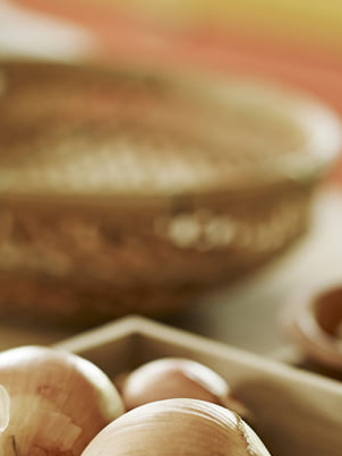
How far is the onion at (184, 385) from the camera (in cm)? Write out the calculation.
Edges: (121, 396), (243, 405)
Real size ≈ 4.9 cm
Size in the image = √((243 − 121)² + (405 − 396)²) = 122 px
Focal length ≈ 3350 px
Depth = focal length × real size / size in the image = 3350 × 4.9 / 122 = 134.5 cm
